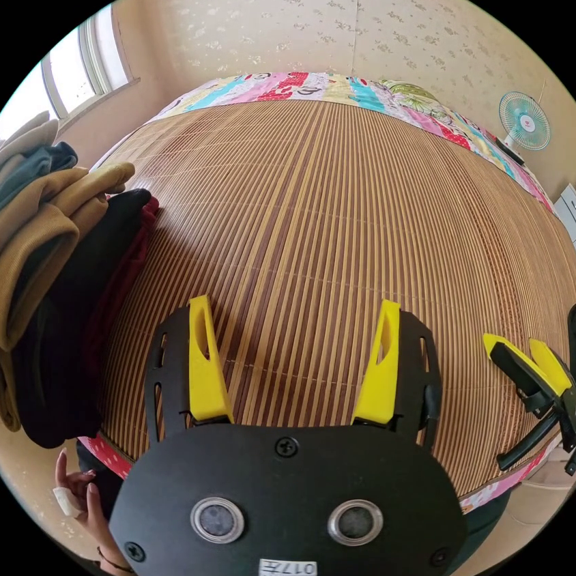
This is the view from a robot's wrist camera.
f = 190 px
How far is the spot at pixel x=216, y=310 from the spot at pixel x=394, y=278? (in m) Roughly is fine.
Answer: I'd say 0.17 meters.
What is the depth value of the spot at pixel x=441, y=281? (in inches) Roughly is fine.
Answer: The depth is 7 inches.
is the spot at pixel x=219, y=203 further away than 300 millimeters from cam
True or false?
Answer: false
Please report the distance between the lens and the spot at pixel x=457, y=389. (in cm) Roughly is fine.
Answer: Depth: 12 centimeters.
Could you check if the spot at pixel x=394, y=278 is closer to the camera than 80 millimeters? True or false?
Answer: false
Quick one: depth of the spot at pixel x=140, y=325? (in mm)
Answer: Roughly 162 millimeters from the viewpoint.
